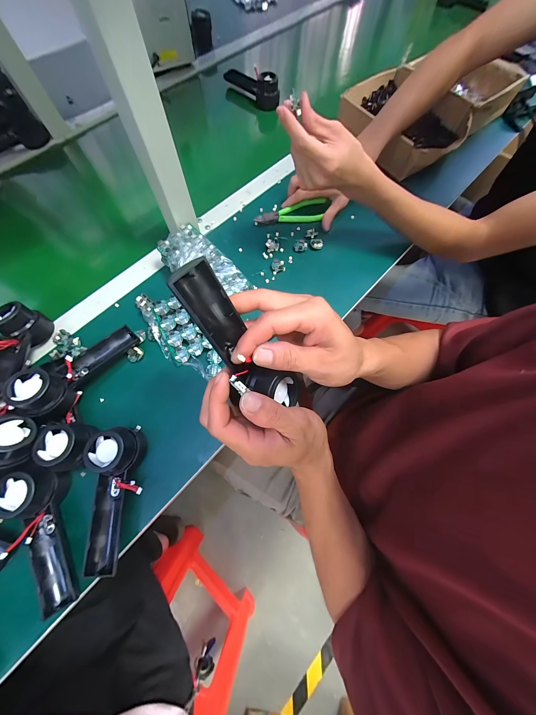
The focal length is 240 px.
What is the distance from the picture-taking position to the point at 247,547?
2.850ft

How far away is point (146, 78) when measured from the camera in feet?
0.85

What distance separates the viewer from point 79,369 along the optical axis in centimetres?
34.4

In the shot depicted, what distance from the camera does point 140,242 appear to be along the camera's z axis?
88.3 cm

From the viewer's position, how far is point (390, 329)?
85.5cm

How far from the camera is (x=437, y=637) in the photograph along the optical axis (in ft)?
0.56

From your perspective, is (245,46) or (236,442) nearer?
(236,442)

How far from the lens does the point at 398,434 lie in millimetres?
293

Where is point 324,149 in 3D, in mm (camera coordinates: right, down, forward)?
(67, -247, 291)

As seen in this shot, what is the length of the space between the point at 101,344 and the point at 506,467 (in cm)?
45.7

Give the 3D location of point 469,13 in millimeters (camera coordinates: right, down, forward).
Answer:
(758, -1297, 920)

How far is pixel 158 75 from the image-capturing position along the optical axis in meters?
0.63

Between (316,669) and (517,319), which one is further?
(316,669)

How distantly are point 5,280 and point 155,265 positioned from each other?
88.8cm

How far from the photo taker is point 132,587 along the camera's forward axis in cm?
42.7

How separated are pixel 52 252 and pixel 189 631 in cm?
140.0

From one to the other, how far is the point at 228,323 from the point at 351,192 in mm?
305

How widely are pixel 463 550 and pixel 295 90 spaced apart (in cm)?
186.3

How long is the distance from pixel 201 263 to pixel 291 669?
120.7 cm

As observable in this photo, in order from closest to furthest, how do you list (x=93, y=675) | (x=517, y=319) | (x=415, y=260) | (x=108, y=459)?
(x=517, y=319) → (x=108, y=459) → (x=93, y=675) → (x=415, y=260)

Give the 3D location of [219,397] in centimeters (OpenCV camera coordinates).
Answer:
(-4.0, 3.3, 20.2)

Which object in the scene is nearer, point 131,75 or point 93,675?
point 131,75

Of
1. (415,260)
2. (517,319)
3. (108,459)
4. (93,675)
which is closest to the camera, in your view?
(517,319)
